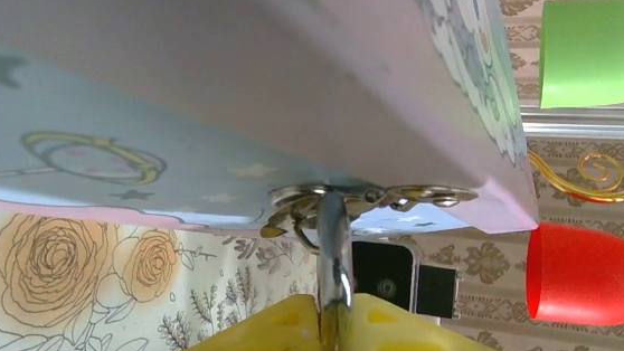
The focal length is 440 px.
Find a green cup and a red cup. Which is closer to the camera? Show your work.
Green cup: at (612, 50), depth ≈ 29.9 cm
Red cup: at (589, 277), depth ≈ 34.1 cm
Compare the depths: 29.9 < 34.1
Closer to the camera: green cup
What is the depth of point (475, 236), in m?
0.734
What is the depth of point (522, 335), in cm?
65.9
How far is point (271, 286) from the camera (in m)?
0.268
